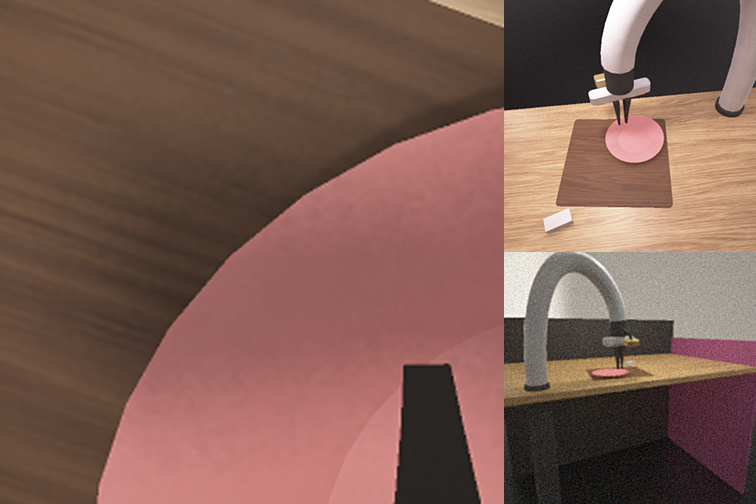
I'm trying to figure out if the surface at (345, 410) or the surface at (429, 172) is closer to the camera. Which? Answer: The surface at (429, 172).
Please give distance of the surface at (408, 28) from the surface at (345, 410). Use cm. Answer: 6.5 centimetres.
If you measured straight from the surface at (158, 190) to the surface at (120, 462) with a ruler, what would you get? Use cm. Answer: 4.5 centimetres.
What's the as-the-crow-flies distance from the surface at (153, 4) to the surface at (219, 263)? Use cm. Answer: 4.5 centimetres.
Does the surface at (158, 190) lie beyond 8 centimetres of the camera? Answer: Yes.
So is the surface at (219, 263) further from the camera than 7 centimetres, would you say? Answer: Yes.
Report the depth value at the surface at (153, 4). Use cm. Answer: 14.6 centimetres.
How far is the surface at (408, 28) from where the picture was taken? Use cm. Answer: 14.2 centimetres.
